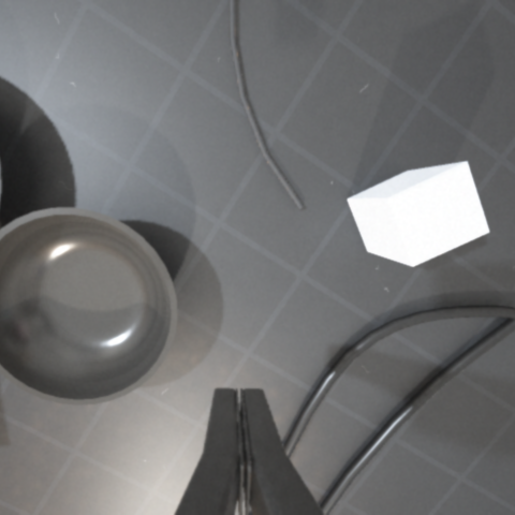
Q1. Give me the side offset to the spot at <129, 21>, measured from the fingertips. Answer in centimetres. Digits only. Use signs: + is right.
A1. -5.0

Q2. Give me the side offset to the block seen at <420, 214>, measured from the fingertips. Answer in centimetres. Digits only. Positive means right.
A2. 7.5

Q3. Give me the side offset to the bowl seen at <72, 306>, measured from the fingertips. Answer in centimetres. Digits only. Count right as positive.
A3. -8.7

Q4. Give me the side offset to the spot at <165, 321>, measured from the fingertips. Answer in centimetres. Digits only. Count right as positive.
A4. -3.4

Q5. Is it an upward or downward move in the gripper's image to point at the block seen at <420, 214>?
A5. up

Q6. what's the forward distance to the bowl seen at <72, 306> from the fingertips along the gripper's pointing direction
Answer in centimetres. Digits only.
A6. 7.4

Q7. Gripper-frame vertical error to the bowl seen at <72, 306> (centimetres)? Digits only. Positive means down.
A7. -1.2

